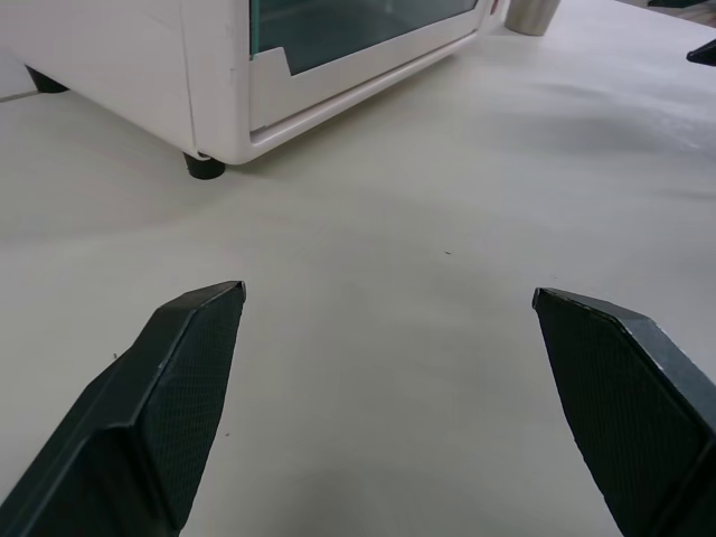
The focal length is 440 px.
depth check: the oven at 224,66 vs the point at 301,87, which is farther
the point at 301,87
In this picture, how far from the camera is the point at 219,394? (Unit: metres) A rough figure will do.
0.08 metres
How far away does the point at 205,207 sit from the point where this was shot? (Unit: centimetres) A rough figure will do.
20 centimetres
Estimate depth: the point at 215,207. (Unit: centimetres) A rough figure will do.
20 centimetres
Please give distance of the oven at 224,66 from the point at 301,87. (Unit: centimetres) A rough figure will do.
5 centimetres
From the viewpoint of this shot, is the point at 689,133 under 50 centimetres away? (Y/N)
Y
